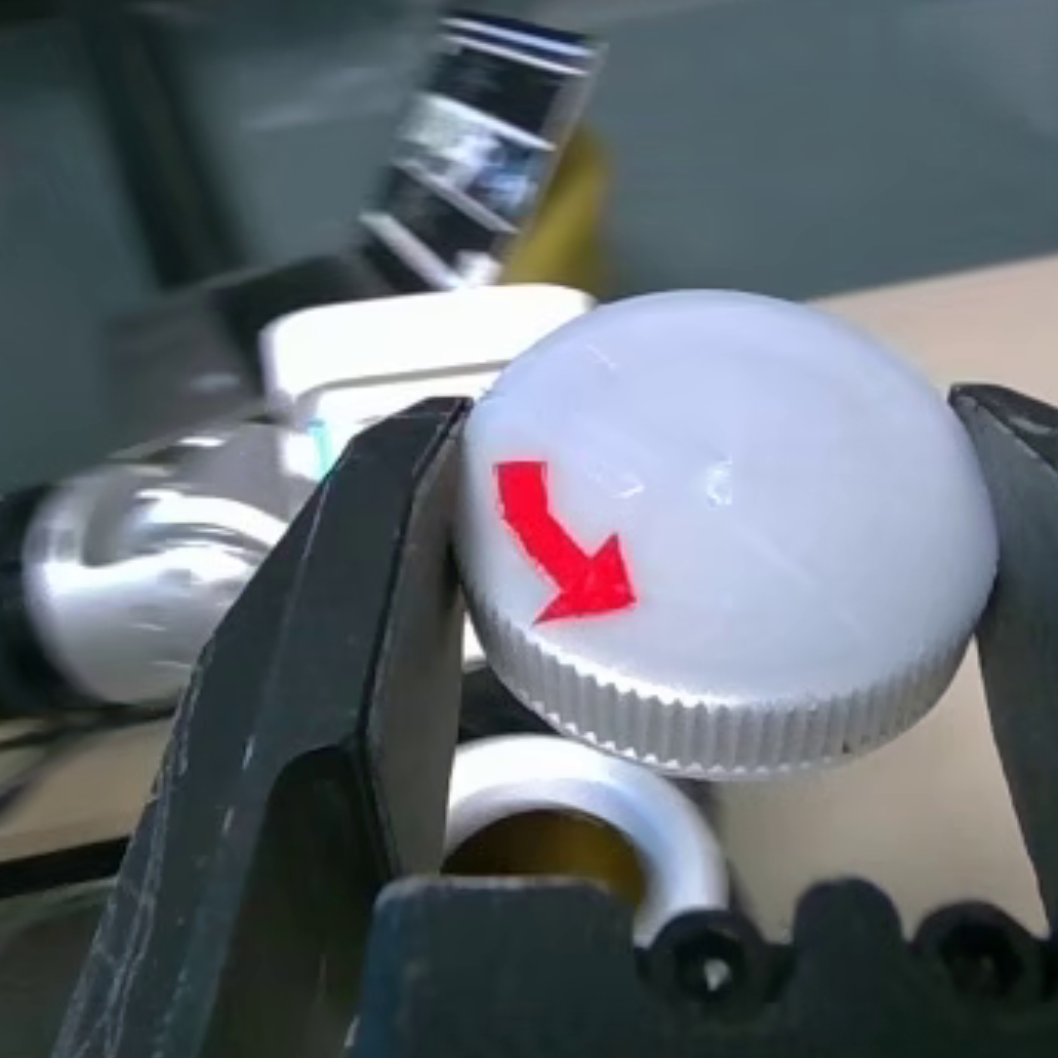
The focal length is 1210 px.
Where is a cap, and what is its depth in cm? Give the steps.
Position in the image: (727, 524)
Edge pixels: (459, 535), (994, 535)
Apparent span = 994 - 459 = 535 px
True span ~ 4.8 cm
Distance from the camera = focal length * true span / apparent span = 1210 * 4.8 / 535 = 10.9 cm
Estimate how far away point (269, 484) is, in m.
0.263
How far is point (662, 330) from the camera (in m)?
0.121
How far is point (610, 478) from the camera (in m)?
0.107
